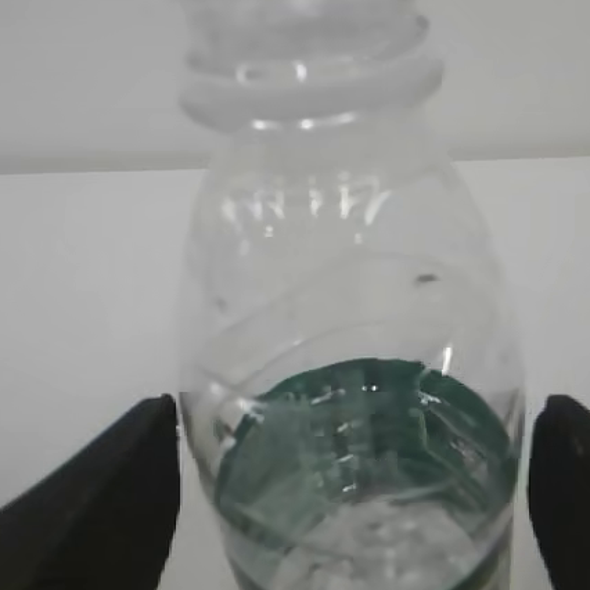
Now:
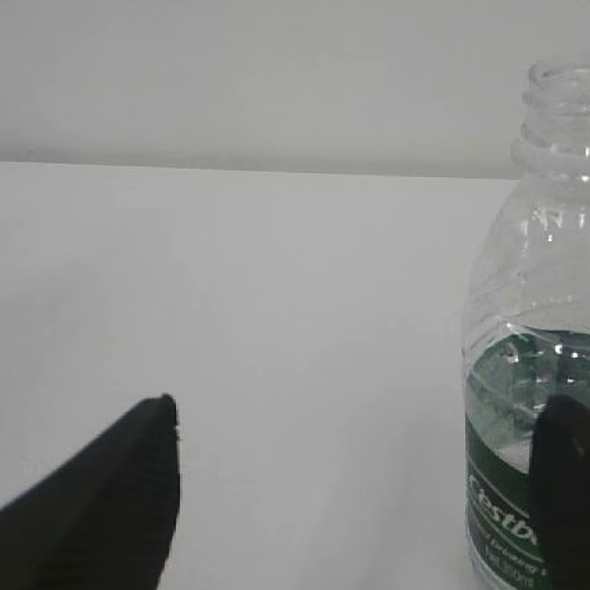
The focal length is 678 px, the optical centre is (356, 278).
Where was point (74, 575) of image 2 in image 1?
on the gripper
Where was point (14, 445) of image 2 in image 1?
out of view
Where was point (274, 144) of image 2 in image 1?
[75, 135]
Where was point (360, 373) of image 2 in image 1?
hidden
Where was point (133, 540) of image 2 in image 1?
on the gripper
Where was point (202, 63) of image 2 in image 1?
out of view
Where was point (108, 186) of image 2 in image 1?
out of view
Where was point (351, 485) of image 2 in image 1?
out of view
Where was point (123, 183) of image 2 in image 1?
out of view
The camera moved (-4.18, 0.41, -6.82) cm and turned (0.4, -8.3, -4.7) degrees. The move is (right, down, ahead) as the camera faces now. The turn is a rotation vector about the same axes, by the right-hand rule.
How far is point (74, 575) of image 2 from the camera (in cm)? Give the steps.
Same point in image 1: it moves with the camera, so can't triangulate
Depth by eye: about 7.9 cm
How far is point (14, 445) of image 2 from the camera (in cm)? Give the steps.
Same point in image 1: out of view, so can't triangulate
Depth by eye: about 30.7 cm
